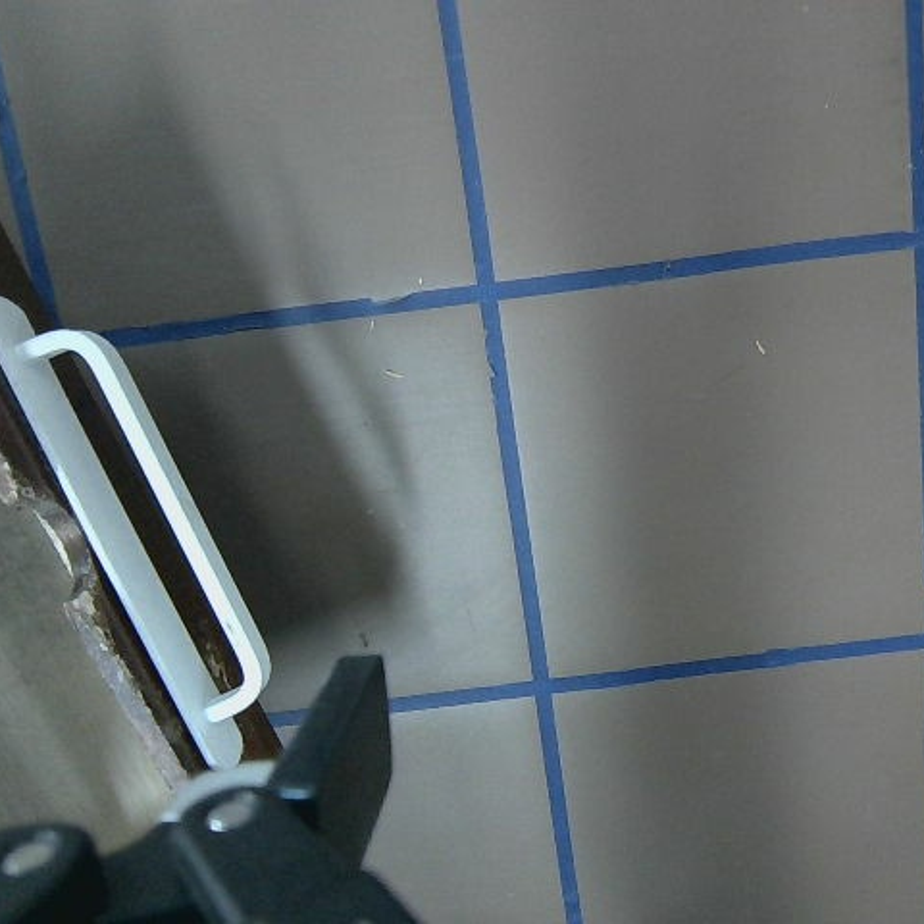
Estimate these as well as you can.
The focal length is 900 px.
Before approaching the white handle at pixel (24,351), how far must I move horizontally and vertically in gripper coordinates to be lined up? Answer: left 230 mm, up 41 mm
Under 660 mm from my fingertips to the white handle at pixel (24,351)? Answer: yes
